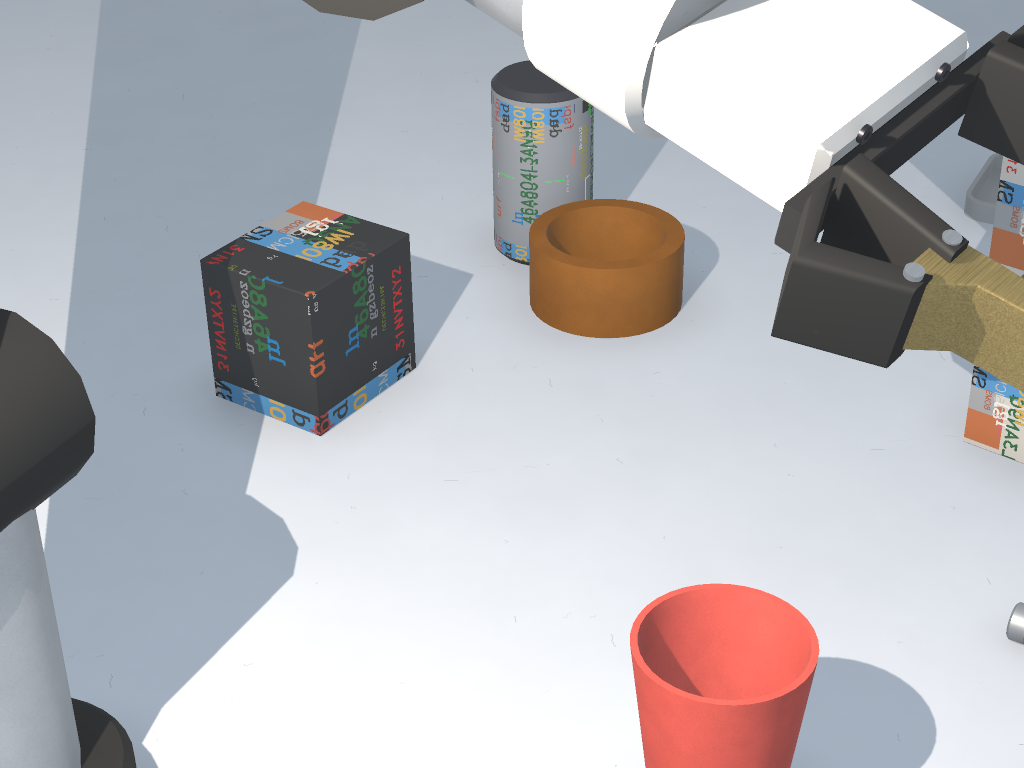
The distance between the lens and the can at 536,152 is 1141 millimetres.
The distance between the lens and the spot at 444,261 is 1197 millimetres.
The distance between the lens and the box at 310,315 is 975 millimetres.
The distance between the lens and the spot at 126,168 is 1330 millimetres.
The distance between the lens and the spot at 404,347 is 1062 millimetres.
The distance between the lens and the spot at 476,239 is 1223 millimetres.
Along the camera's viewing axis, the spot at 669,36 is 442 millimetres out.
